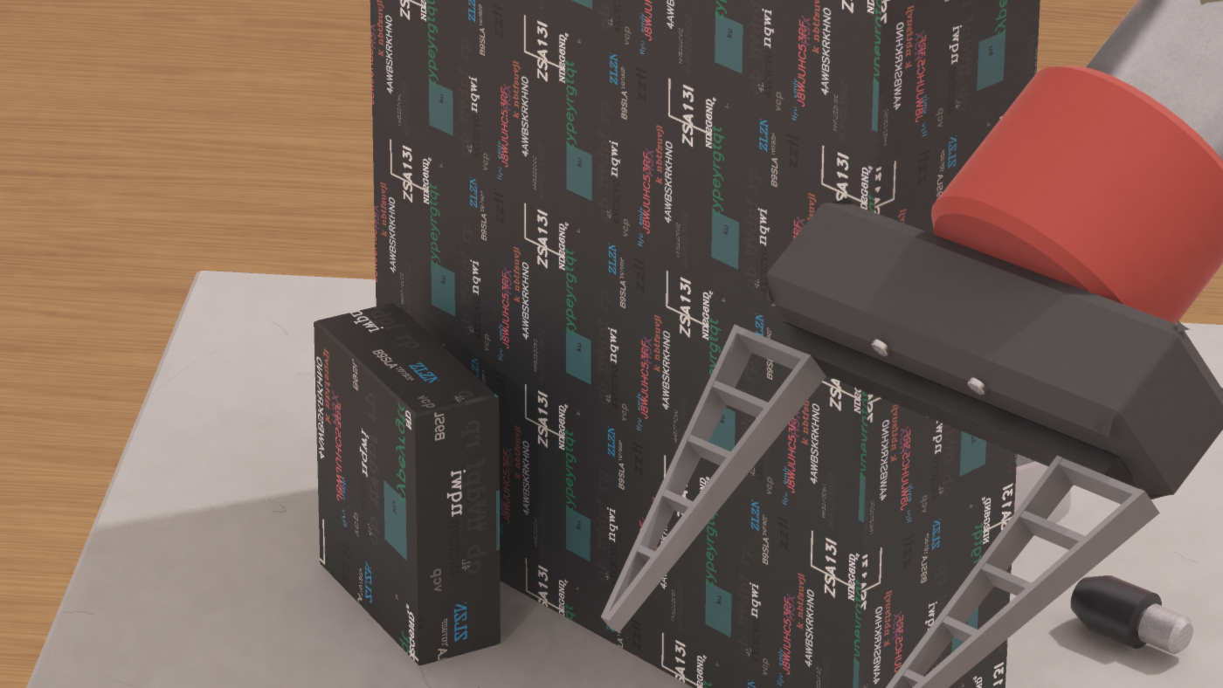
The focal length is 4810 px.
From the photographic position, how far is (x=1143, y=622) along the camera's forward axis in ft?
4.541

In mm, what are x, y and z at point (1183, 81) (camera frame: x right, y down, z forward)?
(141, -65, 1183)

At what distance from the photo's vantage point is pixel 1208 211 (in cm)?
117.5

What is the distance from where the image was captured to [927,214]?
1266 mm

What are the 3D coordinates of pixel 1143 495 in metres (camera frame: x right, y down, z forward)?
(0.125, 0.036, 1.126)

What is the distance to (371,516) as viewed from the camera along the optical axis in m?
1.388

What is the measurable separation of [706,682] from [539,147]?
16.0 cm

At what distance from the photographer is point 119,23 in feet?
12.113

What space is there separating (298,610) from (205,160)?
2085 mm

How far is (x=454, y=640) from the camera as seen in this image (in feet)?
4.541

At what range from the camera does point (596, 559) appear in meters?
1.386

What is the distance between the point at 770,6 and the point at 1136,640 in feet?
0.810

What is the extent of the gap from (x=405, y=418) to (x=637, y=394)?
65 millimetres

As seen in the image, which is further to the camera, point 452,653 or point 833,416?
point 452,653

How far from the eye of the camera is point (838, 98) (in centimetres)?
124.6

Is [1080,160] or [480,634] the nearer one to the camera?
[1080,160]

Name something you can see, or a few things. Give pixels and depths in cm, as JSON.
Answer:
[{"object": "plug", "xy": [1129, 614], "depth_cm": 138.4}]

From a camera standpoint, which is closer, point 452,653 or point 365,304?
point 452,653
